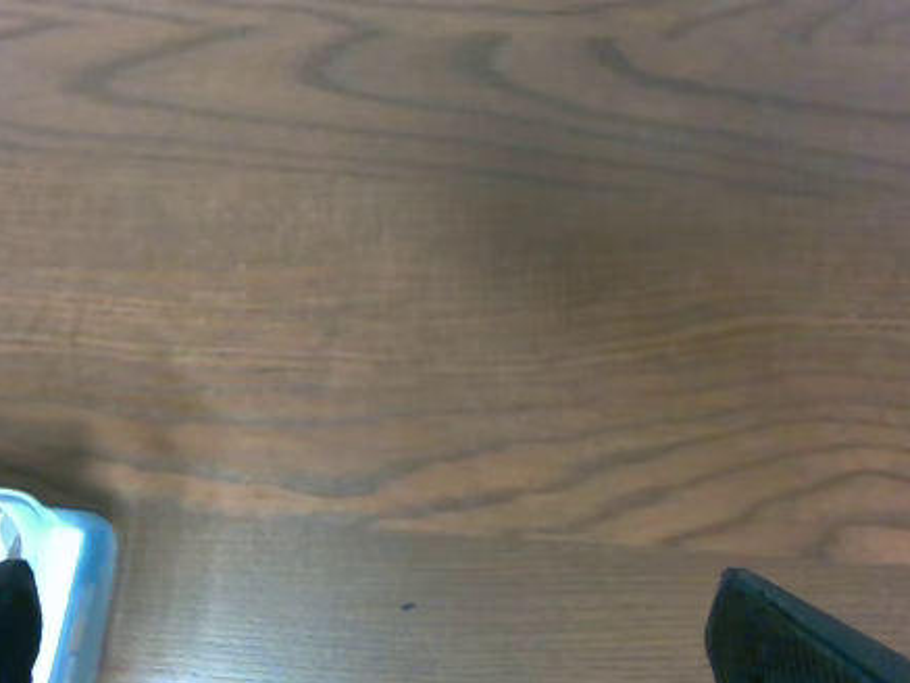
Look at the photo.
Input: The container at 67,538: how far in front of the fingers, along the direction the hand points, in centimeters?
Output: approx. 18.0 centimeters
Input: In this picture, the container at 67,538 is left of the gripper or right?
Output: left
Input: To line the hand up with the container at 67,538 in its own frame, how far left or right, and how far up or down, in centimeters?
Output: left: 14.3 centimeters / down: 12.9 centimeters
